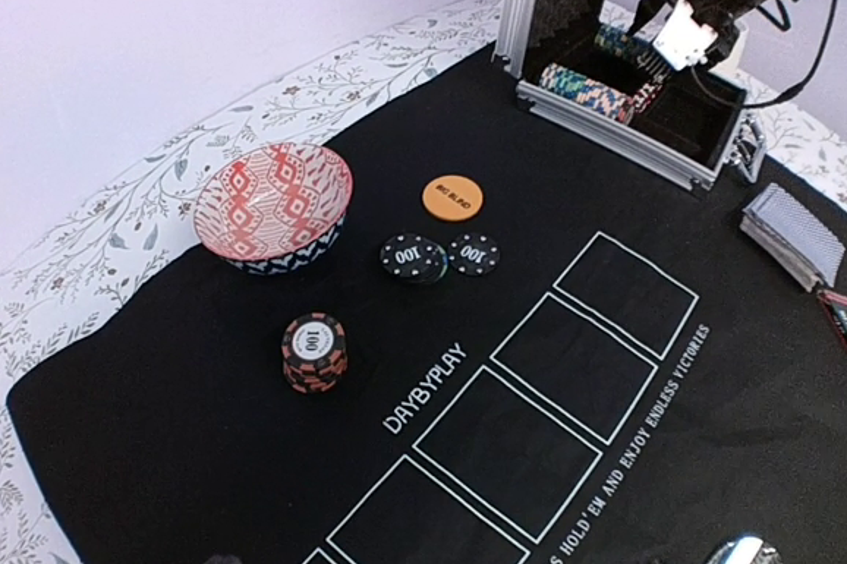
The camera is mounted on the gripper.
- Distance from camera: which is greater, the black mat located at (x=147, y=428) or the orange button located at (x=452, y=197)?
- The orange button
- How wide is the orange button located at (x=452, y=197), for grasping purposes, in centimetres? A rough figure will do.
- Around 5 cm
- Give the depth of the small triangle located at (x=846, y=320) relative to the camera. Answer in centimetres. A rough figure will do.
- Around 33 cm
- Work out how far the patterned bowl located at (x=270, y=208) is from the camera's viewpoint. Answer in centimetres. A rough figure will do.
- Around 38 cm
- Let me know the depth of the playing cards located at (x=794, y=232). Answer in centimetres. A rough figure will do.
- Around 35 cm
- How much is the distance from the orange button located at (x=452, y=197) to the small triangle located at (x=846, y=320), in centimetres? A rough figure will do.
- Around 36 cm
